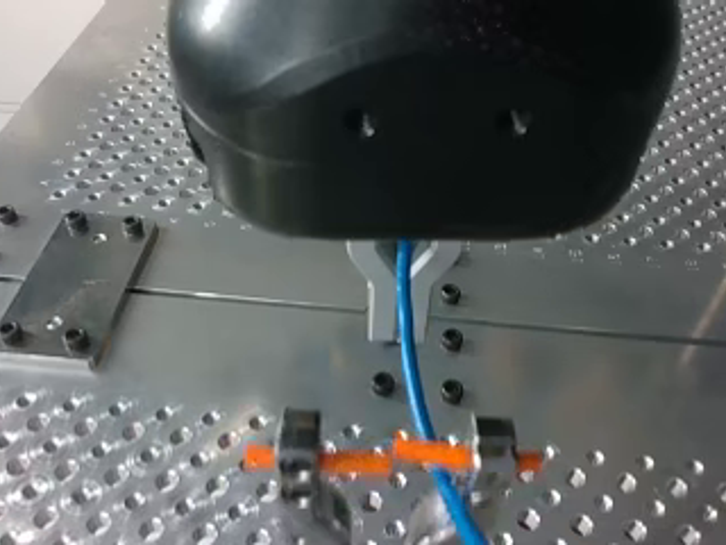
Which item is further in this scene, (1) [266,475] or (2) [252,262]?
(2) [252,262]

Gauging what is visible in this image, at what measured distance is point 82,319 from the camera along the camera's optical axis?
0.319 m

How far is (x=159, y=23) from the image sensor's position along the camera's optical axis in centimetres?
55.2

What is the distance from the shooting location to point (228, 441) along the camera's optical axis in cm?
28.1

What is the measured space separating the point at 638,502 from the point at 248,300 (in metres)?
0.194

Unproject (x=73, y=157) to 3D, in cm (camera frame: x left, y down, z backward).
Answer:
(17.6, -7.0, -41.8)

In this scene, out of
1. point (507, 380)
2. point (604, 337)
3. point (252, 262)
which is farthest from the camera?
point (252, 262)

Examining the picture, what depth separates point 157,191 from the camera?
40.1 cm

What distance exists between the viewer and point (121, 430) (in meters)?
0.282

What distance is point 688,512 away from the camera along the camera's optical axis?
0.268 metres

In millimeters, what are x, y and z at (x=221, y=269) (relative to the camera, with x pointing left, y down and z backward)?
(73, -2, -354)

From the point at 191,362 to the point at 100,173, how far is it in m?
0.159

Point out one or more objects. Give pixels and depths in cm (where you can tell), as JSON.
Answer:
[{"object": "grey screwed plate", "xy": [71, 287], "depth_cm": 33.3}, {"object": "orange bar", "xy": [364, 455]}]

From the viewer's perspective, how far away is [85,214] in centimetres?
37.2

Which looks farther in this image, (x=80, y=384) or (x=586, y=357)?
(x=586, y=357)

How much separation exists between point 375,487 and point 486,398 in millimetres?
66

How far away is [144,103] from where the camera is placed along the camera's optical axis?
467 mm

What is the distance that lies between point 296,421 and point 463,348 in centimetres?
23.7
